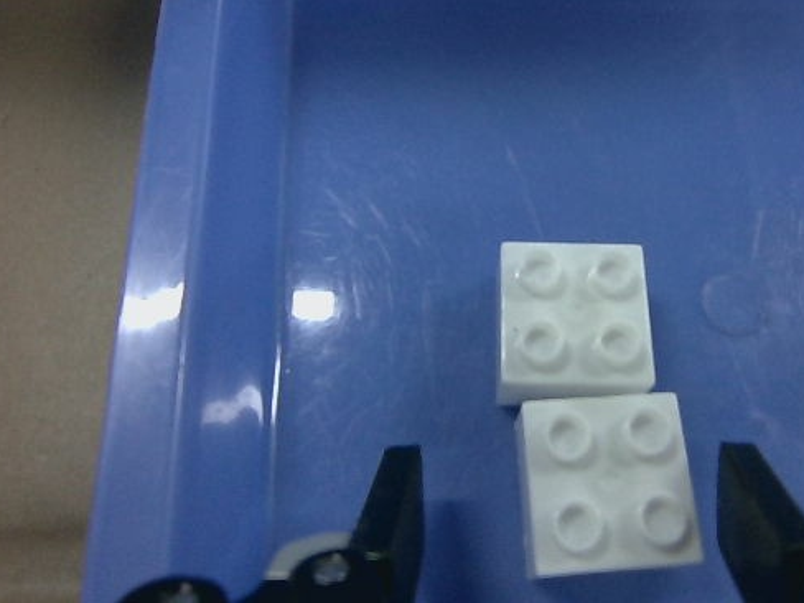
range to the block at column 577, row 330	164 millimeters.
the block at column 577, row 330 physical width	32 millimeters.
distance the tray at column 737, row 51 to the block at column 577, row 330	110 millimeters.
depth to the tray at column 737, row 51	227 millimeters.
